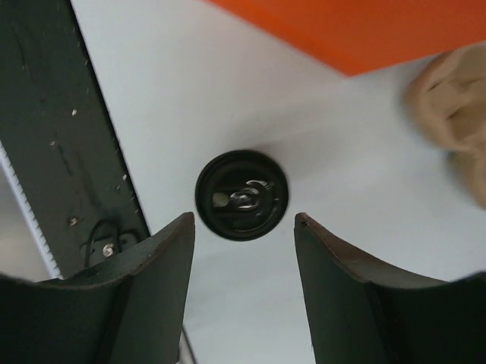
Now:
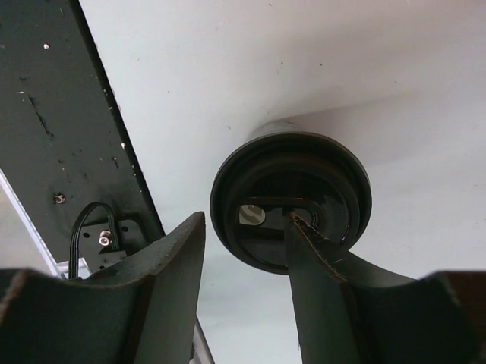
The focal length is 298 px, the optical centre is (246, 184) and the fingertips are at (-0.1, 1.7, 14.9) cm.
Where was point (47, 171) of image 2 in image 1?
[64, 201]
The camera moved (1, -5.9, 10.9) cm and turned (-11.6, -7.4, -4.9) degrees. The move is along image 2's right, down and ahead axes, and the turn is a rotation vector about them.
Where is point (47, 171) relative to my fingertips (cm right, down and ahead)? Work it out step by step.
In image 1: (64, 201)
Lens distortion: small
With the camera's turn undone = (64, 201) rotated by (11.6, 7.4, 4.9) degrees = (113, 128)
Disparity in x = 113 − 47 = 66 px
Pixels from centre = 113 − 246 = -133 px
Depth = (focal length × move right − pixels from centre × move ahead) / disparity = (298 × 1 − (-133) × 10.9) / 66 = (298 − (-1449.7)) / 66 = 1747.7 / 66 = 26.5 cm
Right of the camera ≈ -17.9 cm
Down from the camera ≈ -1.1 cm
Offset = (right, down, depth) − fingertips = (-17.9, -1.1, 26.5) − (-0.1, 1.7, 14.9) = (-17.8, -2.8, 11.6) cm
Is that point where the fingertips would close? no
